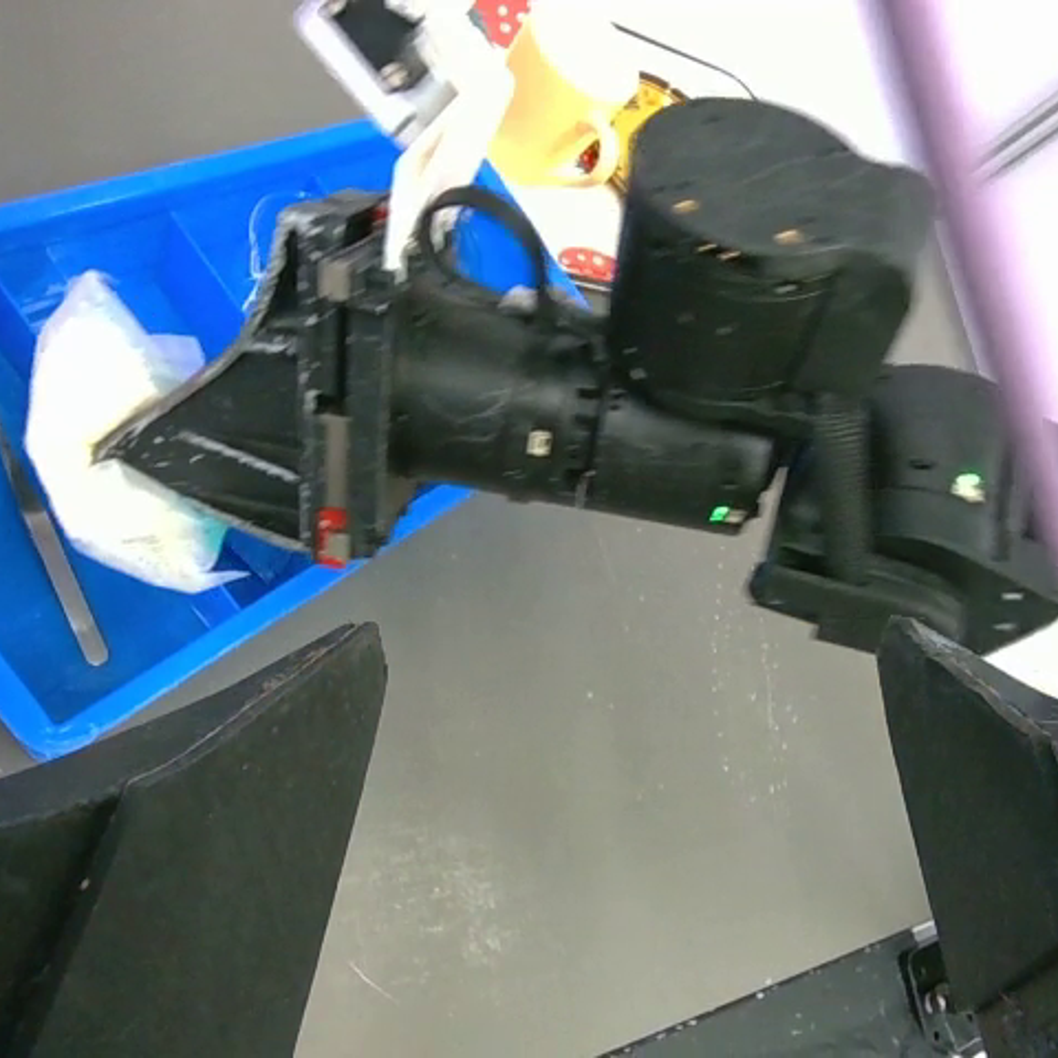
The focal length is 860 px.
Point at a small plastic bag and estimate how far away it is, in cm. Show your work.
Location: (98, 364)
Edges: (89, 274), (148, 582)
Span in pixels = √((148 − 89)² + (582 − 274)²) = 314 px
Actual span ≈ 9.8 cm
Distance = focal length × actual span ÷ span in pixels = 860 × 9.8 ÷ 314 = 26.8 cm
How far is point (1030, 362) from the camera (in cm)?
94.4
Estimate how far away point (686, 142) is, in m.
0.184
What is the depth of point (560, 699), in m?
0.514
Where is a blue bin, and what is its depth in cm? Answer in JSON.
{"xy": [173, 232], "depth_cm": 41.2}
